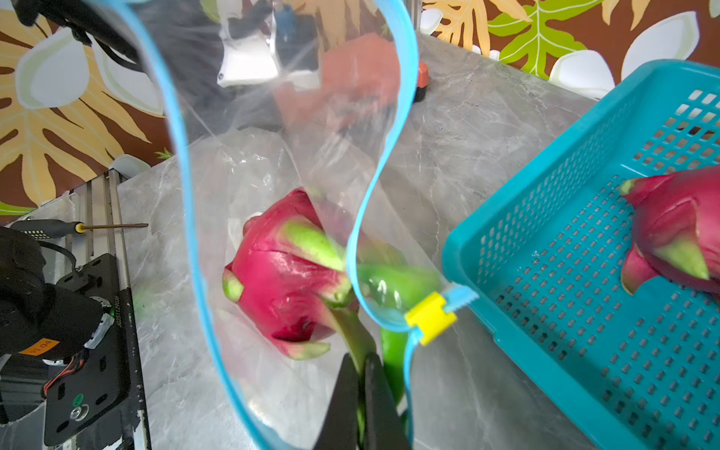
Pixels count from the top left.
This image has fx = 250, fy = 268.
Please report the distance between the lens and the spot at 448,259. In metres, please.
0.184 m
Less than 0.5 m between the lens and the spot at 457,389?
Yes
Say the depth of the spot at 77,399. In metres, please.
0.255 m
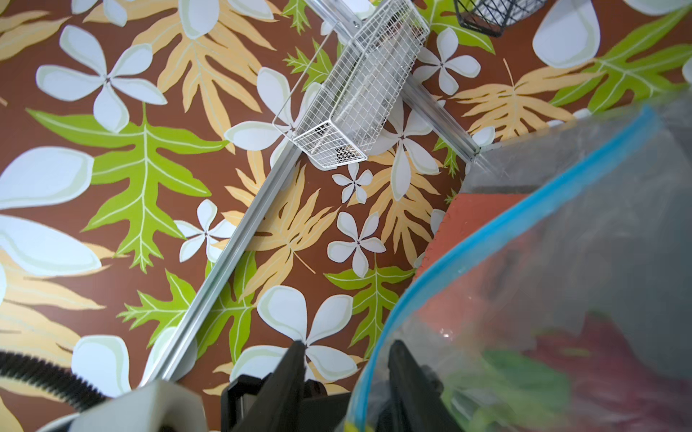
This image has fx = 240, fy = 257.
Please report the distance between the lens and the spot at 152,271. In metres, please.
0.389 m
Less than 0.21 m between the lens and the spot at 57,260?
No
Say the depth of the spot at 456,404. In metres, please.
0.157 m
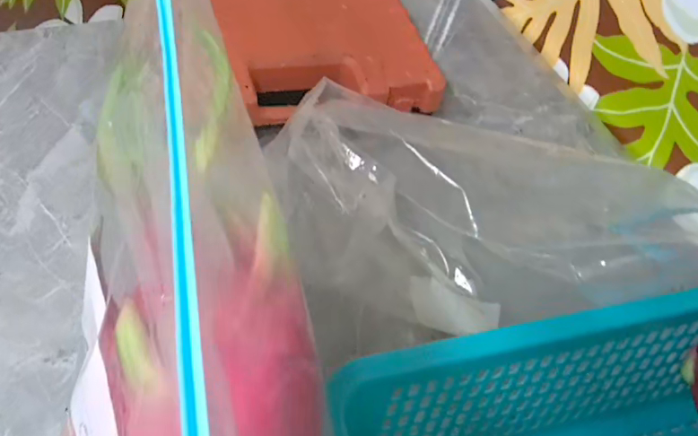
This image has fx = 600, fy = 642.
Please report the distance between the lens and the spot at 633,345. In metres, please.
0.422 m
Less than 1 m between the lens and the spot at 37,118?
Yes
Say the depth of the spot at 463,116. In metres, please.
0.654 m
